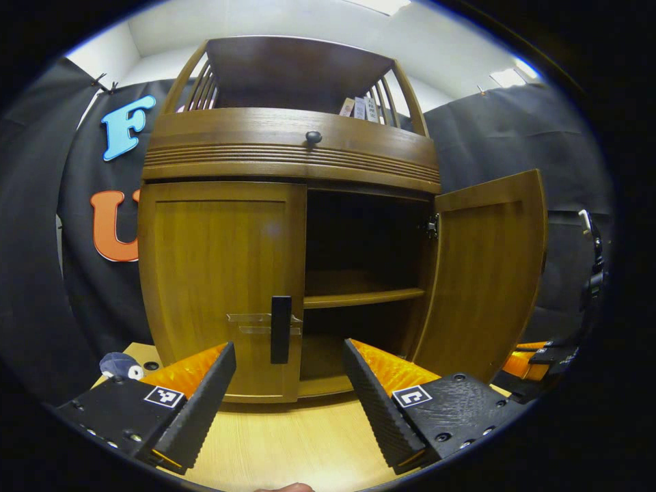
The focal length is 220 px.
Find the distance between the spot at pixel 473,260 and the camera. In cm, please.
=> 30.0 cm.
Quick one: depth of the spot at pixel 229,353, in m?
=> 0.122 m.
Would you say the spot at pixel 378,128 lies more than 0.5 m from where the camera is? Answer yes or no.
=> No.
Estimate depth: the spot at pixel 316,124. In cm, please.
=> 30.7 cm.
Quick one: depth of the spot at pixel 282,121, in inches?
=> 11.4 in.
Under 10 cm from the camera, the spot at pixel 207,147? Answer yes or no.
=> No.
